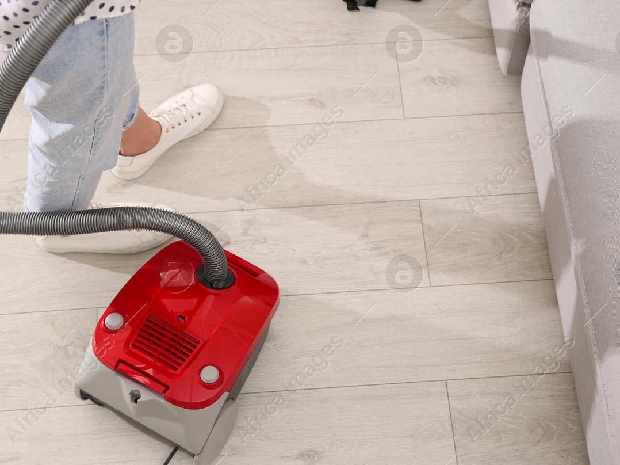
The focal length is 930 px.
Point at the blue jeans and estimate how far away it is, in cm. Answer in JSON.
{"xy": [80, 112], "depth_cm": 146.7}
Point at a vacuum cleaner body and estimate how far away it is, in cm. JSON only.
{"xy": [179, 348], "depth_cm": 157.3}
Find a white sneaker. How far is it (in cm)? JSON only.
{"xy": [108, 236], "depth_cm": 186.6}
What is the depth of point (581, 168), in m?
1.587
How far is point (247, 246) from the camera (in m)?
1.919
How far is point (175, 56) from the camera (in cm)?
214.2
